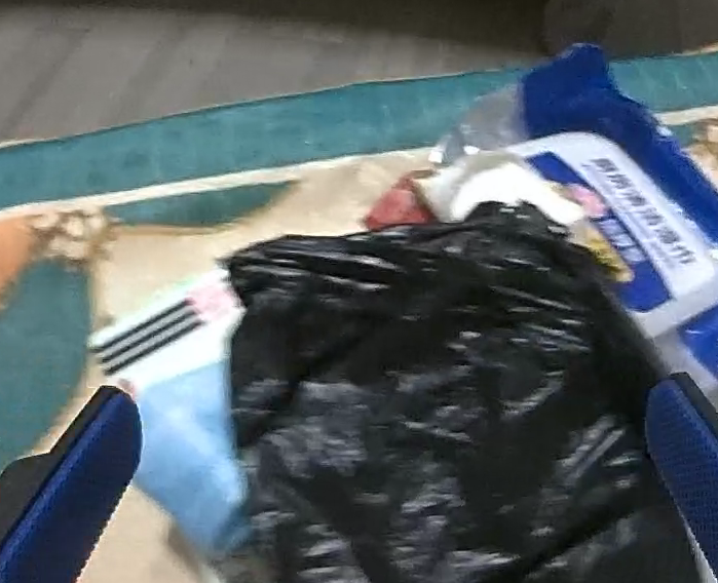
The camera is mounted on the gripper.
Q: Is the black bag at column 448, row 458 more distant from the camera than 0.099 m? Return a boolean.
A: true
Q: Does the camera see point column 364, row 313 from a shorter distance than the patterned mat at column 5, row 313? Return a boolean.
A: true
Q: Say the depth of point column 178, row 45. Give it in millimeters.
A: 699 mm
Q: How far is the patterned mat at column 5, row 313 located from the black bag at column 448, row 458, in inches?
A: 8.6 in
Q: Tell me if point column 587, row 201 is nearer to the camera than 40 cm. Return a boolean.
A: true
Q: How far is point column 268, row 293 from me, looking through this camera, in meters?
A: 0.173 m
